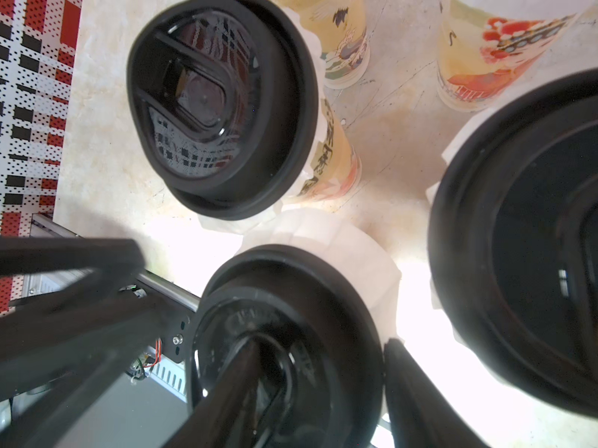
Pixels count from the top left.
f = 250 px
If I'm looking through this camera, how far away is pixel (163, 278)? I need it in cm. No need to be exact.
39 centimeters.
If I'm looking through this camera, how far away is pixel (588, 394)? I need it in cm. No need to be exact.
6 centimeters.
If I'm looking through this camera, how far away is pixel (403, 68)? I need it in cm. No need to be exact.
24 centimeters.
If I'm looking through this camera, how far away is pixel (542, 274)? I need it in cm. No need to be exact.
6 centimeters.
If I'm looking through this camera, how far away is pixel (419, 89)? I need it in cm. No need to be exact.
23 centimeters.
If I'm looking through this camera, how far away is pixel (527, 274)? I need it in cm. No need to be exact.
6 centimeters.
